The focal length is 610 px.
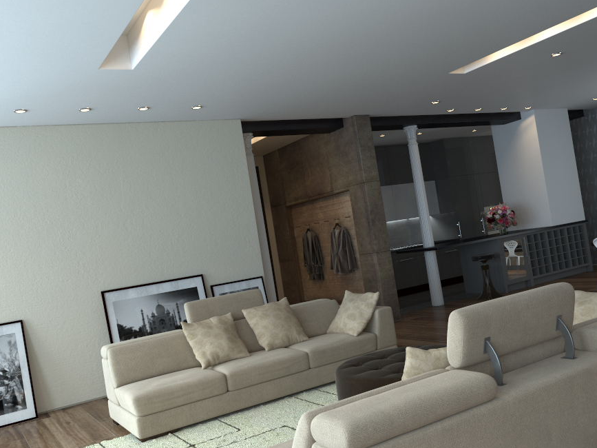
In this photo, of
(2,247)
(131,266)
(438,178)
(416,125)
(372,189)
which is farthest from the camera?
(438,178)

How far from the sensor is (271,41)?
198 inches

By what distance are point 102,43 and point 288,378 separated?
3087mm

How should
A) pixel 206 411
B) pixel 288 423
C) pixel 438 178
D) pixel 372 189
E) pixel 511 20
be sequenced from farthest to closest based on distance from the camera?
pixel 438 178 → pixel 372 189 → pixel 511 20 → pixel 206 411 → pixel 288 423

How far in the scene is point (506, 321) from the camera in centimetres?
275

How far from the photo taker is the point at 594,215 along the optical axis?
38.8 feet

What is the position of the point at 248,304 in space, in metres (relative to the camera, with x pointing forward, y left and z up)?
(5.94, 0.48, -0.78)

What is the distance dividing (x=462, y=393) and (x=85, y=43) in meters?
3.61

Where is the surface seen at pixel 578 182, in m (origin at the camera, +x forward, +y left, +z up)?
(11.03, -5.08, 0.76)

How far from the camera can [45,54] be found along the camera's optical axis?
4.56m

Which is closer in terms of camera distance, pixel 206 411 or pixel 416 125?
pixel 206 411

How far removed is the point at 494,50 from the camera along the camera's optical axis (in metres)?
6.34

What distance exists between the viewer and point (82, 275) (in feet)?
21.8

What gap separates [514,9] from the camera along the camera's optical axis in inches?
203

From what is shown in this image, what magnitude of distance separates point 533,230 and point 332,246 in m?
3.56

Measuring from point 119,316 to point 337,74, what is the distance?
138 inches

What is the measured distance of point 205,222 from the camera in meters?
7.40

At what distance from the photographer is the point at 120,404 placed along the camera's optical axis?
506cm

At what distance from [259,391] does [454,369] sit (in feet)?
8.98

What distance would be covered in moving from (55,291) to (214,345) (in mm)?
2183

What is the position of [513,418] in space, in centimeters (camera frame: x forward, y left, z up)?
(248, -88, -79)

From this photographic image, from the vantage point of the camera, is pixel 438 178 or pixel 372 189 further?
pixel 438 178

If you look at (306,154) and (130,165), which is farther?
(306,154)
